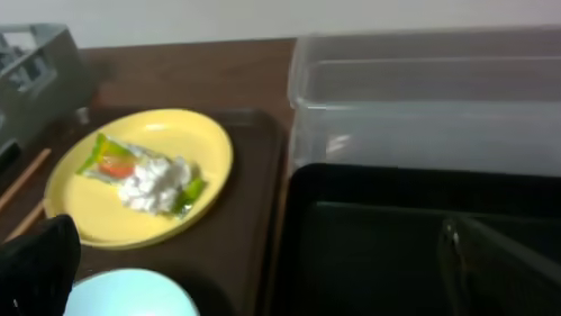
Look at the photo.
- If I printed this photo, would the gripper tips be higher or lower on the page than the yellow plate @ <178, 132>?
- lower
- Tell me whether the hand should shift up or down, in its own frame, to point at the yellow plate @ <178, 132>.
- down
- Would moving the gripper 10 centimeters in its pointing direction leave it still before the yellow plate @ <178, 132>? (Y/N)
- Y
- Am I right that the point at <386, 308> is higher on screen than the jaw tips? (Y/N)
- N
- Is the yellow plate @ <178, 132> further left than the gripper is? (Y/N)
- Y
